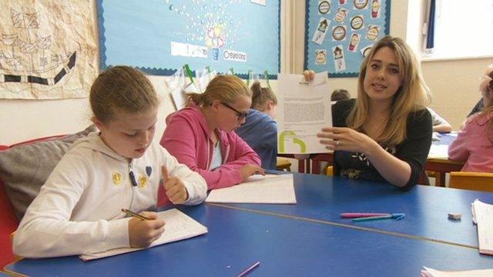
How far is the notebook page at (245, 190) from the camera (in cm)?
149.6
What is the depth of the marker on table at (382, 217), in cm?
119.7
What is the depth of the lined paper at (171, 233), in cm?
106.5
